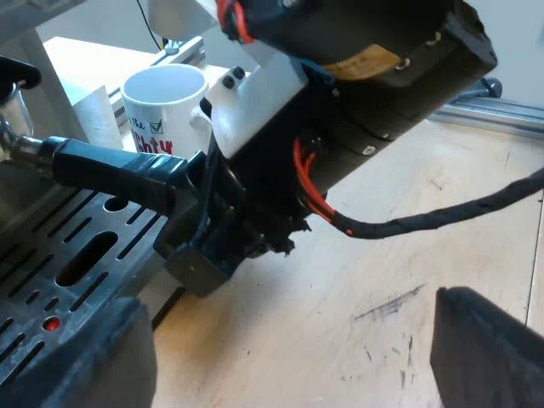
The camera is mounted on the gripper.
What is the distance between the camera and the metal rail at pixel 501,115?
22.2 inches
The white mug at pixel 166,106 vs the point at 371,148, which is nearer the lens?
The point at 371,148
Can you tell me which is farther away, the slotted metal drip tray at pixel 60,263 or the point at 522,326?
The slotted metal drip tray at pixel 60,263
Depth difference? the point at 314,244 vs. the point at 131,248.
2.9 inches
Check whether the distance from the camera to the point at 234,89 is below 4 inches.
No
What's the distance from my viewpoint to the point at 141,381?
4.4 inches
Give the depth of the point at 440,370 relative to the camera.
4.6 inches
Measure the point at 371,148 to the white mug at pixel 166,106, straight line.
11.4 inches
